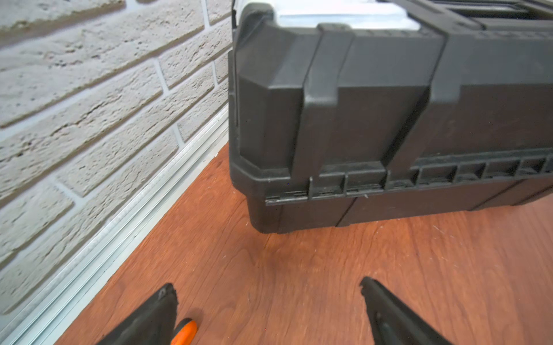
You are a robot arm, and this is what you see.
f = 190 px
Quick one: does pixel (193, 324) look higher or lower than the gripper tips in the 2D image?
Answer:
In the 2D image, pixel (193, 324) appears lower than the gripper tips.
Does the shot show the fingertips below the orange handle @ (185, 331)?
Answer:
No.
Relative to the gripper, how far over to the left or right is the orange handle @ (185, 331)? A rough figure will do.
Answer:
Best guess: 7 cm left.
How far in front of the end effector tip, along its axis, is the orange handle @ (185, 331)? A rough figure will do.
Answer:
Roughly 3 cm.
